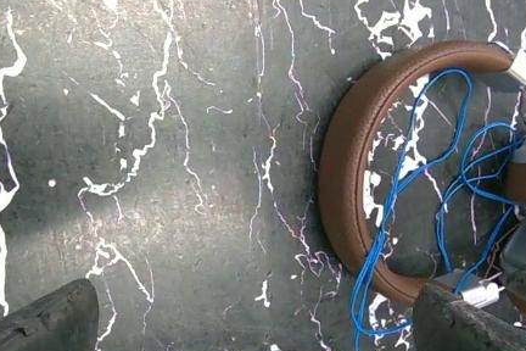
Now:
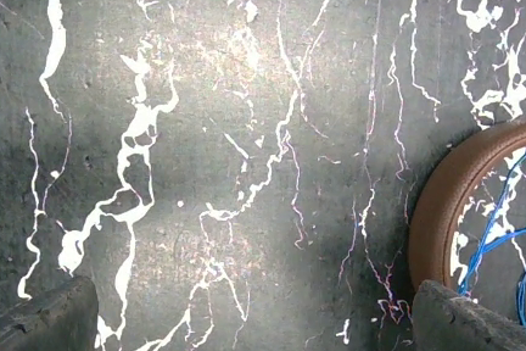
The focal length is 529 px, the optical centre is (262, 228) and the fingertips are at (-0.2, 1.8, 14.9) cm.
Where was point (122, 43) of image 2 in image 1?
out of view
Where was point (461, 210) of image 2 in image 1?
[369, 149]
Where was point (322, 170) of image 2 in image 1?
[213, 122]
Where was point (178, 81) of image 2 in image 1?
[21, 35]
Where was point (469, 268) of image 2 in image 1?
[385, 208]
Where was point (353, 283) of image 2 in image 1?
[266, 242]
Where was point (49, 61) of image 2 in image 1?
out of view
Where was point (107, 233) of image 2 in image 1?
out of view
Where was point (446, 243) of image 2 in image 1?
[356, 188]
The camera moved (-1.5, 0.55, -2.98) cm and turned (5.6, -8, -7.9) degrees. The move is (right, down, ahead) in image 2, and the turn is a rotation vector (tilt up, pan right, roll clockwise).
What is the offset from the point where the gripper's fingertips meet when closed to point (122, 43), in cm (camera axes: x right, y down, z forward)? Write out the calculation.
Match in image 1: out of view, so can't triangulate
Depth by eye ≈ 24.5 cm
Right of the camera = (x − centre x) × depth ÷ focal length = (122 − 262) × 24.5 ÷ 529 = -6.5 cm
Down from the camera = (y − centre y) × depth ÷ focal length = (43 − 228) × 24.5 ÷ 529 = -8.6 cm
Offset = (right, down, depth) − fingertips = (-6.5, -8.6, 24.5) − (-0.2, 1.8, 14.9) = (-6.3, -10.4, 9.6) cm
Between the fingers? no
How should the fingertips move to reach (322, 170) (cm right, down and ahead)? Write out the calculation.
Match in image 1: (213, 122)
Lens distortion: small
Without the rotation = (213, 122) rotated by (-5.6, 8, 7.9) degrees = (298, 174)
Shift in x = 298 − 322 = -24 px
Pixels from centre = 298 − 262 = 36 px
Depth = (focal length × move right − pixels from centre × move ahead) ÷ shift = (529 × (-1.5) − 36 × (-2.98)) ÷ (-24) = (-793.5 − (-107.28)) ÷ (-24) = -686.22 ÷ (-24) = 28.6 cm
Right of the camera = (x − centre x) × depth ÷ focal length = (322 − 262) × 28.6 ÷ 529 = 3.2 cm
Down from the camera = (y − centre y) × depth ÷ focal length = (170 − 228) × 28.6 ÷ 529 = -3.1 cm
Offset = (right, down, depth) − fingertips = (3.2, -3.1, 28.6) − (-0.2, 1.8, 14.9) = (3.4, -4.9, 13.7) cm
Between the fingers? no
